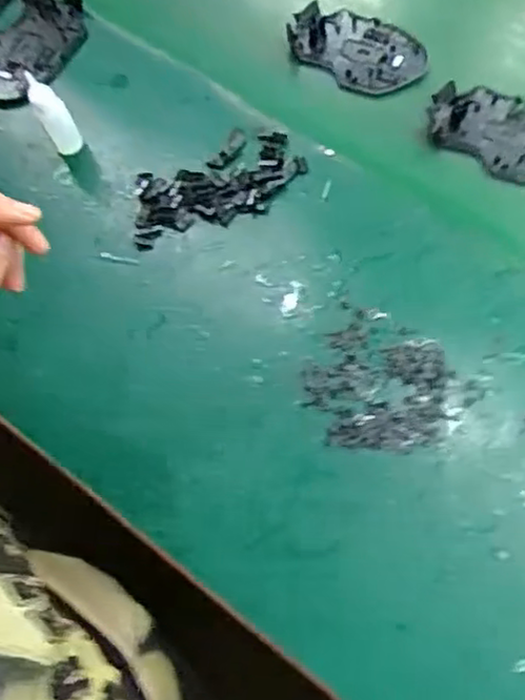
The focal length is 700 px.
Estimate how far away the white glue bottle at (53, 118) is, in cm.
52.1
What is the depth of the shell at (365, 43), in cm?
58.5
